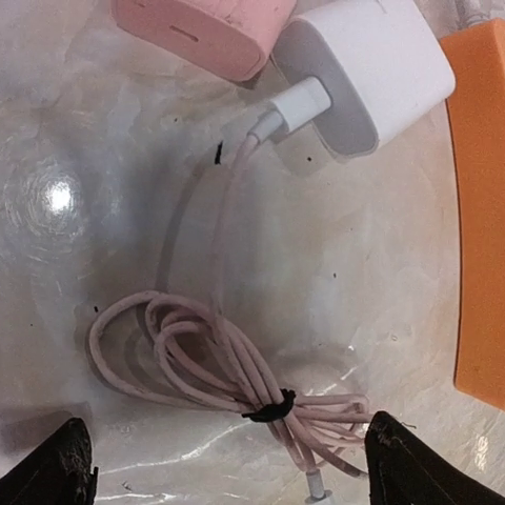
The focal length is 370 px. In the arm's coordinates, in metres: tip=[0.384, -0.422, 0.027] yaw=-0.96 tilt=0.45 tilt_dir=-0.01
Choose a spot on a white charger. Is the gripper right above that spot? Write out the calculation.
White charger: at (372, 53)
Spot straight below the gripper: (212, 409)
Offset right in the image ≈ 0.039 m
Offset up in the image ≈ 0.102 m
Image right, in the arm's axes = (cos(yaw), sin(yaw)) = (cos(-0.96), sin(-0.96)) = (0.574, -0.819)
Image up, in the arm's axes = (-sin(yaw), cos(yaw)) = (0.819, 0.574)
Move = offset right * image right + offset up * image up = 0.039 * (0.574, -0.819) + 0.102 * (0.819, 0.574) = (0.106, 0.027) m
Goal = tip + move = (0.384, -0.422) + (0.106, 0.027) = (0.490, -0.395) m
Distance to move = sqrt(0.106^2 + 0.027^2) = 0.109 m
Lined up (within 0.02 m)? 0.109 >= 0.02, so no
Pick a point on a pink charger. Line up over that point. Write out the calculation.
Pink charger: at (227, 37)
Spot straight below the gripper: (212, 409)
Offset right in the image ≈ 0.000 m
Offset up in the image ≈ 0.101 m
Image right, in the arm's axes = (cos(yaw), sin(yaw)) = (cos(-0.96), sin(-0.96)) = (0.574, -0.819)
Image up, in the arm's axes = (-sin(yaw), cos(yaw)) = (0.819, 0.574)
Move = offset right * image right + offset up * image up = 0.000 * (0.574, -0.819) + 0.101 * (0.819, 0.574) = (0.083, 0.058) m
Goal = tip + move = (0.384, -0.422) + (0.083, 0.058) = (0.467, -0.364) m
Distance to move = sqrt(0.083^2 + 0.058^2) = 0.101 m
Lined up before the move (within 0.02 m)? 0.101 >= 0.02, so no
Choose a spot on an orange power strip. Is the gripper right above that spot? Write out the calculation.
Orange power strip: at (503, 100)
Spot straight below the gripper: (212, 409)
Offset right in the image ≈ 0.099 m
Offset up in the image ≈ 0.101 m
Image right, in the arm's axes = (cos(yaw), sin(yaw)) = (cos(-0.96), sin(-0.96)) = (0.574, -0.819)
Image up, in the arm's axes = (-sin(yaw), cos(yaw)) = (0.819, 0.574)
Move = offset right * image right + offset up * image up = 0.099 * (0.574, -0.819) + 0.101 * (0.819, 0.574) = (0.140, -0.023) m
Goal = tip + move = (0.384, -0.422) + (0.140, -0.023) = (0.524, -0.445) m
Distance to move = sqrt(0.140^2 + (-0.023)^2) = 0.142 m
Lined up (within 0.02 m)? 0.142 >= 0.02, so no
